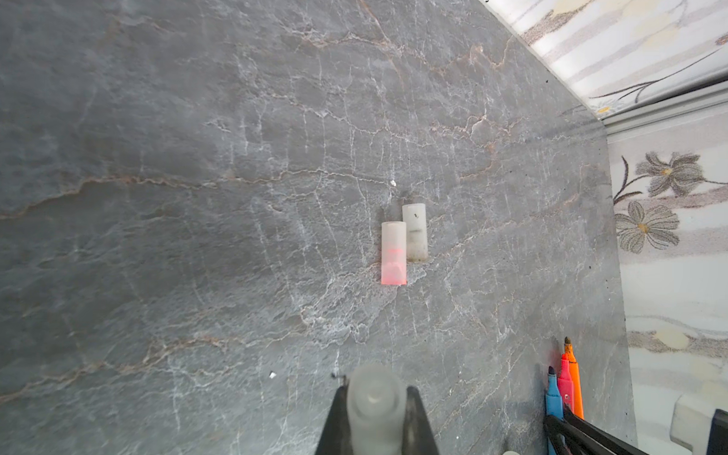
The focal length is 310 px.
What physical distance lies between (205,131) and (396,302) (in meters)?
0.136

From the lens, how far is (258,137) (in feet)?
0.488

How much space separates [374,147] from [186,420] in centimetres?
15.8

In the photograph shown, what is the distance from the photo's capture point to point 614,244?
53.5 centimetres

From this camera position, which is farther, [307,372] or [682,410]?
[682,410]

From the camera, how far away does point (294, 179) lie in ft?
0.520

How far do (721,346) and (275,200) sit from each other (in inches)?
31.08

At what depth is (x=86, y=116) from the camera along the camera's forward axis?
11.2 cm

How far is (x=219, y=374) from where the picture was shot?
129mm

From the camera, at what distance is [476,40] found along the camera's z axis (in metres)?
0.290

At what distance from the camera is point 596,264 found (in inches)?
18.03

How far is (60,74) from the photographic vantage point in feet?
0.358

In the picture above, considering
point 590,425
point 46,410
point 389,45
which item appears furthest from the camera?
point 590,425

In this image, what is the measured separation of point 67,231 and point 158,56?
0.071m

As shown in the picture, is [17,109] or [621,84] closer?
[17,109]

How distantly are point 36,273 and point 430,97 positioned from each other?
233 mm

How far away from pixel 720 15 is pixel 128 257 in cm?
68.7

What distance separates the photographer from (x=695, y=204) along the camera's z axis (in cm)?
53.6

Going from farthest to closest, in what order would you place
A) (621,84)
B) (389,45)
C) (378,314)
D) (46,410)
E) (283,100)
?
(621,84)
(389,45)
(378,314)
(283,100)
(46,410)

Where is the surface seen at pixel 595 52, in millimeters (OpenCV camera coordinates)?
(352, -248, 444)

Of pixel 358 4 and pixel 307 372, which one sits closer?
pixel 307 372

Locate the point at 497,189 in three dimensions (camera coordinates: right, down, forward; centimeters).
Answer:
(12.9, -3.5, 28.8)

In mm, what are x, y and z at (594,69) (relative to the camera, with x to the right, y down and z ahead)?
(382, -244, 483)
